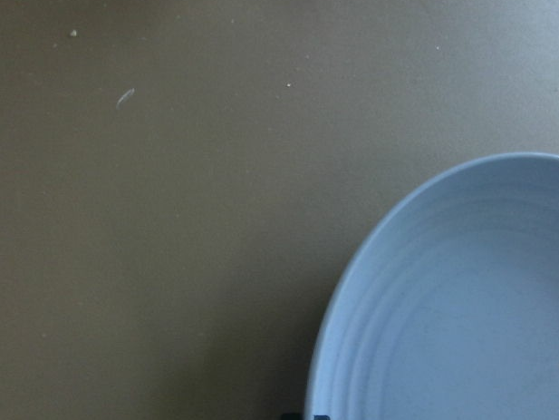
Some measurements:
Does the spot at pixel (121, 97) lie beyond 10 in of the camera? Answer yes or no.

no

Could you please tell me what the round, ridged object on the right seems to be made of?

Plastic, it seems

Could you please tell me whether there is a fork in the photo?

No, there is no fork in view.

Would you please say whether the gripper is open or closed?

I can't tell, because the gripper's fingers aren't clearly visible in this photo.

